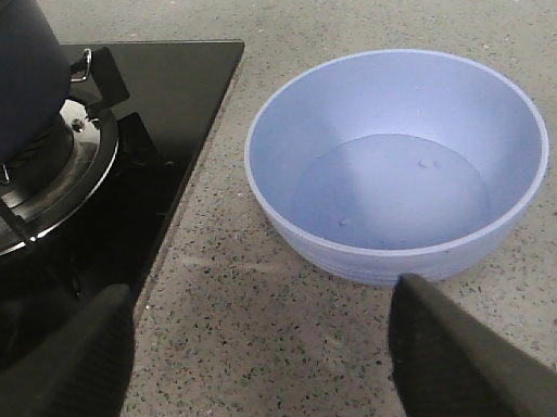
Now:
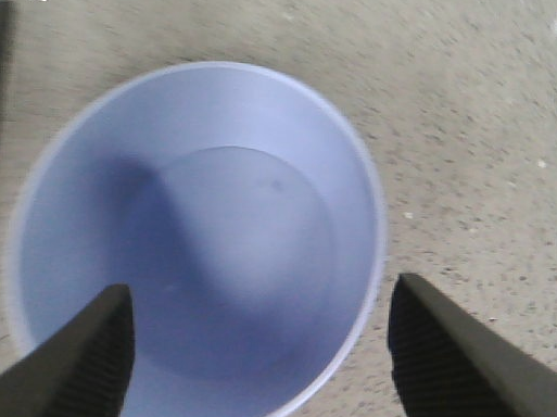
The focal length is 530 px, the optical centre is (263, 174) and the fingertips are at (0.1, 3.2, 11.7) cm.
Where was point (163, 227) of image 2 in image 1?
[341, 184]
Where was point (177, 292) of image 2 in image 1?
[351, 224]
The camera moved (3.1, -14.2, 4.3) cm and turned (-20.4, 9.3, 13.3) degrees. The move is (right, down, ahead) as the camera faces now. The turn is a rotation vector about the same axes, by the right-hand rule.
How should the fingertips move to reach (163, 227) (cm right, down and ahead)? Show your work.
Same point in image 1: (341, 184)
Lens distortion: small
With the camera's turn undone = (341, 184) rotated by (20.4, -9.3, -13.3) degrees = (234, -19)
Shift in y = -19 - 227 = -246 px
Pixels from centre = -19 - 174 = -193 px
Depth = (focal length * move down - pixels from centre * move ahead) / shift = (530 * (-14.2) - (-193) * 4.3) / (-246) = (-7526 - (-829.9)) / (-246) = -6696.1 / (-246) = 27.2 cm
Right of the camera = (x - centre x) * depth / focal length = (163 - 263) * 27.2 / 530 = -5.1 cm
Down from the camera = (y - centre y) * depth / focal length = (227 - 174) * 27.2 / 530 = 2.7 cm
Offset = (right, down, depth) - fingertips = (-5.1, 2.7, 27.2) - (0.1, 3.2, 11.7) = (-5.2, -0.5, 15.5) cm
Is that point where the fingertips would close? no
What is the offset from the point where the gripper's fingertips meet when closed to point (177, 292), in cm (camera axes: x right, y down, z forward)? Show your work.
Same point in image 1: (351, 224)
Lens distortion: small
With the camera's turn undone = (351, 224) rotated by (20.4, -9.3, -13.3) degrees = (252, 22)
Shift in y = 22 - 292 = -270 px
Pixels from centre = 22 - 174 = -152 px
Depth = (focal length * move down - pixels from centre * move ahead) / shift = (530 * (-14.2) - (-152) * 4.3) / (-270) = (-7526 - (-653.6)) / (-270) = -6872.4 / (-270) = 25.5 cm
Right of the camera = (x - centre x) * depth / focal length = (177 - 263) * 25.5 / 530 = -4.1 cm
Down from the camera = (y - centre y) * depth / focal length = (292 - 174) * 25.5 / 530 = 5.7 cm
Offset = (right, down, depth) - fingertips = (-4.1, 5.7, 25.5) - (0.1, 3.2, 11.7) = (-4.2, 2.5, 13.8) cm
Is that point where the fingertips would close? no
